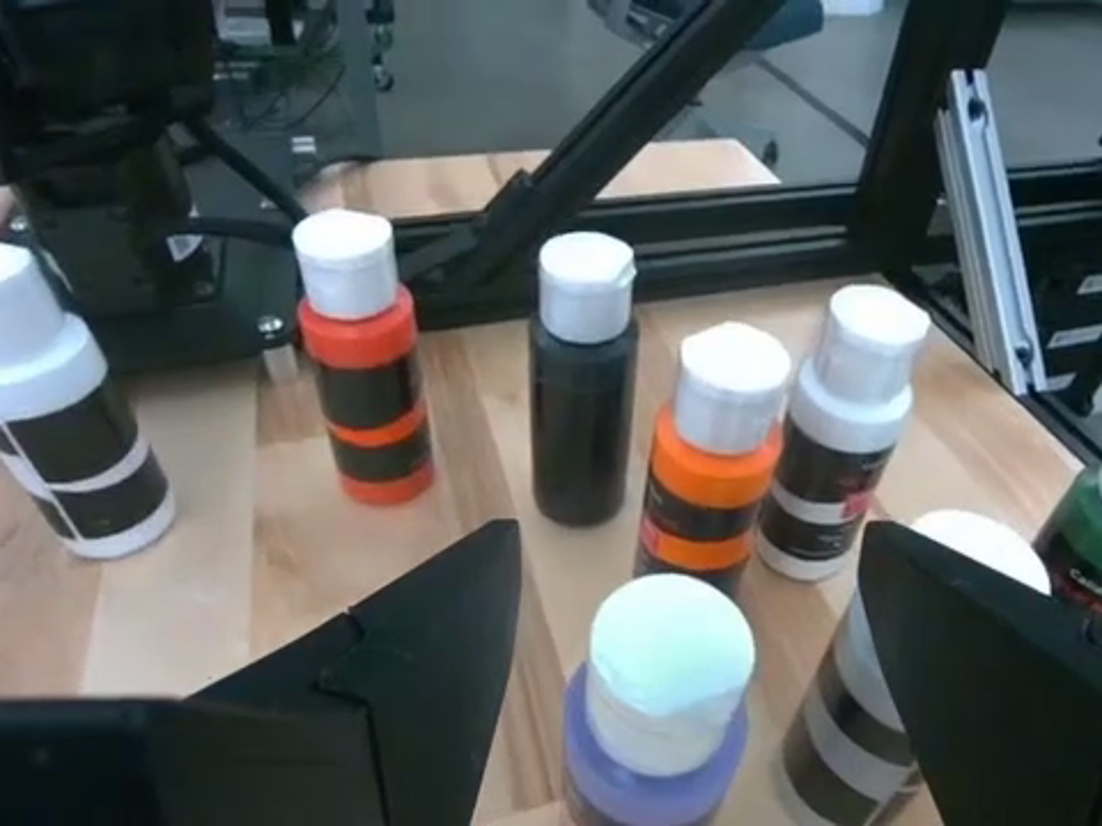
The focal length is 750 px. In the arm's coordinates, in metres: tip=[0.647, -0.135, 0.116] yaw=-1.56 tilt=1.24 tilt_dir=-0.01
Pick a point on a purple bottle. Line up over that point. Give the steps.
Purple bottle: pixel (657, 698)
Where the gripper would land: (695, 629)
Offset right in the picture ≈ -0.006 m
Offset up in the picture ≈ -0.012 m
Picture right, in the arm's axes = (cos(yaw), sin(yaw)) = (cos(-1.56), sin(-1.56)) = (0.011, -1.000)
Picture up, in the arm's axes = (-sin(yaw), cos(yaw)) = (1.000, 0.011)
Move = offset right × picture right + offset up × picture up = -0.006 × (0.011, -1.000) + (-0.012) × (1.000, 0.011) = (-0.012, 0.006) m
New position = tip + move = (0.647, -0.135) + (-0.012, 0.006) = (0.635, -0.129) m
Distance to move = √((-0.012)² + 0.006²) = 0.013 m
Lined up already (within 0.02 m)? 0.013 < 0.02, so yes
